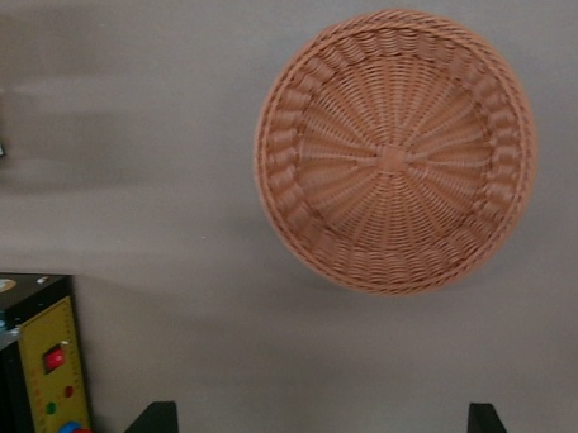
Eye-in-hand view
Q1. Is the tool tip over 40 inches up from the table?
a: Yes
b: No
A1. b

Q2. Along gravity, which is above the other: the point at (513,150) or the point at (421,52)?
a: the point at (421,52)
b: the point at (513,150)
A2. b

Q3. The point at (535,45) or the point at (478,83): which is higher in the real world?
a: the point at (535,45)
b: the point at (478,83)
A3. b

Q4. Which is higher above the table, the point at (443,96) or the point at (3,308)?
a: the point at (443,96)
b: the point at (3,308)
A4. b

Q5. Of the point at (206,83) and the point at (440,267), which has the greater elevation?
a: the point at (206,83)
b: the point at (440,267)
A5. b

